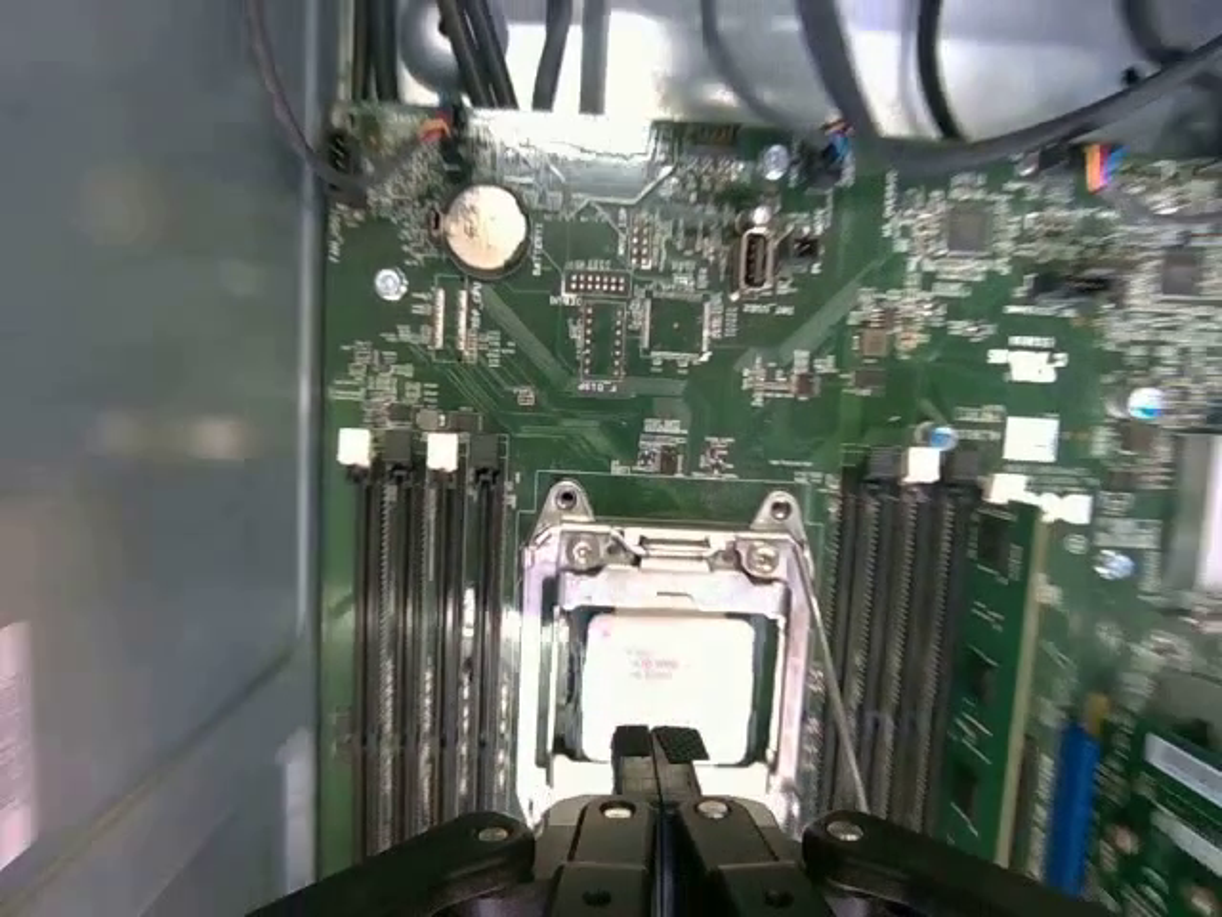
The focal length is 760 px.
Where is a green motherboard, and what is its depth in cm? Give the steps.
Position in the image: (652, 329)
Endpoints: (323, 489), (1183, 494)
Size in pixels = √((1183 - 323)² + (494 - 489)²) = 860 px
Physical size ≈ 23.0 cm
Distance from the camera = focal length · physical size / size in pixels = 760 · 23.0 / 860 = 20.3 cm
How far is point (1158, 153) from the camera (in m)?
0.21
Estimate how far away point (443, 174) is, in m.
0.19
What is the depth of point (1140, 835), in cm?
18.3
